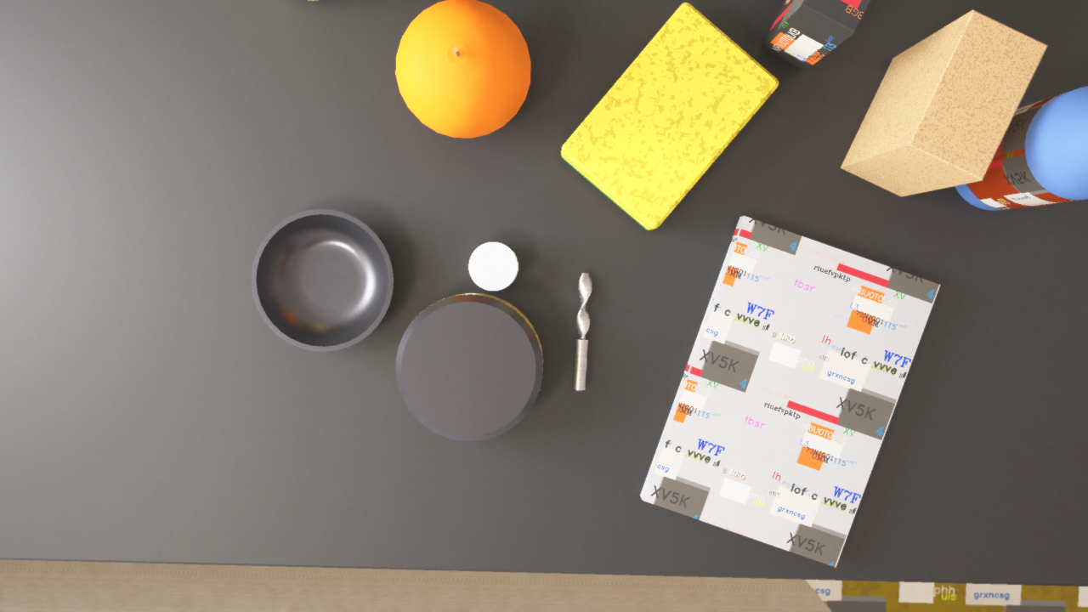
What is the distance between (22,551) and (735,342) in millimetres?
456

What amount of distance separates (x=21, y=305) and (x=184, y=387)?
0.362 ft

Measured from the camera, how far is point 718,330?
517mm

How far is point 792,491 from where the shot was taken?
52.1cm

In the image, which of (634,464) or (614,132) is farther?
(634,464)

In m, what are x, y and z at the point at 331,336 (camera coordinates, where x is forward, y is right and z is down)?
(0.517, -0.126, 0.018)

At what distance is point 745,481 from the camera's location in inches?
20.52

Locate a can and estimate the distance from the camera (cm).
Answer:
[469,366], 49.5 cm

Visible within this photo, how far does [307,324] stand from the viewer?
0.521m

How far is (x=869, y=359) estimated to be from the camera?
1.699 feet

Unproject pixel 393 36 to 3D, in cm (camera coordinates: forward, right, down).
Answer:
(52.2, -9.0, -16.2)

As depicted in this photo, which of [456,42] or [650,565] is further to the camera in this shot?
[650,565]

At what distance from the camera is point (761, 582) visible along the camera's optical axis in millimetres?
1214

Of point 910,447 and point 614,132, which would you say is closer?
point 614,132

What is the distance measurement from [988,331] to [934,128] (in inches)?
6.52

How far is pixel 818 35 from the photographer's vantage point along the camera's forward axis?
462 millimetres

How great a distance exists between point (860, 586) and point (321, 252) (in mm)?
1278

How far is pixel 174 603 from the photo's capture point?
108.9 centimetres
